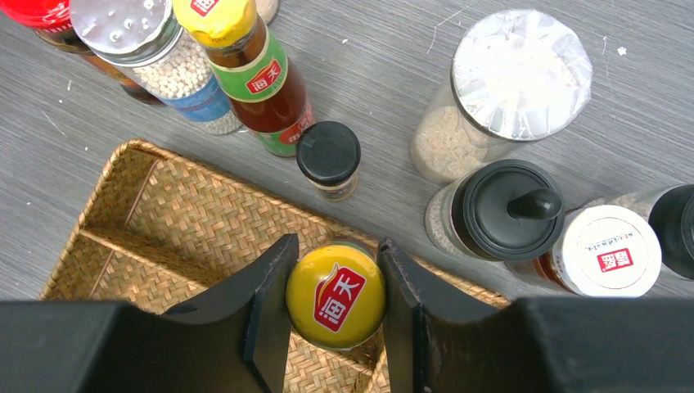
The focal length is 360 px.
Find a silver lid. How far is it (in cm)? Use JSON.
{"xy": [521, 70], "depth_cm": 17.2}
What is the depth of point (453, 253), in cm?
30.0
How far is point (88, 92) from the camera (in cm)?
34.1
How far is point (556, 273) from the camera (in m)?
0.23
